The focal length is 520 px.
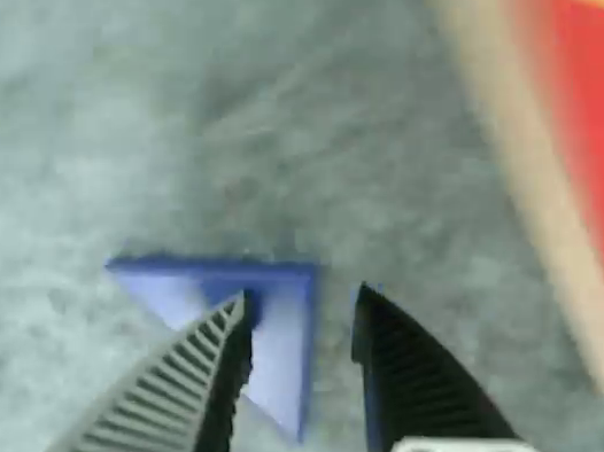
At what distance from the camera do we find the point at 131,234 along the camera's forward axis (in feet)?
0.391

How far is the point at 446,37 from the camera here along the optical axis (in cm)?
10.6

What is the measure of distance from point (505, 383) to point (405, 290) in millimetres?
39

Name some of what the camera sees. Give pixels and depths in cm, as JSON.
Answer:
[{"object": "blue-violet triangle", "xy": [279, 333], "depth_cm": 12.4}]

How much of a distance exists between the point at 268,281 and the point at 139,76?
5.2cm

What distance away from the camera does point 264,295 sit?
12.0cm

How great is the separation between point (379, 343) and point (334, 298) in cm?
2.3

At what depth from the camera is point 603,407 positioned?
0.449ft

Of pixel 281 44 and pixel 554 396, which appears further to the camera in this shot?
pixel 554 396

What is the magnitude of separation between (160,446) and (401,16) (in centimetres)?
9.0

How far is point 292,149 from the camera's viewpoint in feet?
0.371

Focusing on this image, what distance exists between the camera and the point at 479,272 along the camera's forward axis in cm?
12.3

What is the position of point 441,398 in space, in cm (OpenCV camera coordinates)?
(2.4, 3.0, 8.9)

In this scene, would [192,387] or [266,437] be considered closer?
[192,387]

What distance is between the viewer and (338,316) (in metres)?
0.127

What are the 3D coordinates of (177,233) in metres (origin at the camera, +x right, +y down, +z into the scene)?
(-0.028, 0.002, 0.119)

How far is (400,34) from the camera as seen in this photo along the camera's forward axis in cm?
10.6

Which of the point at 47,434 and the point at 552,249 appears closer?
the point at 552,249
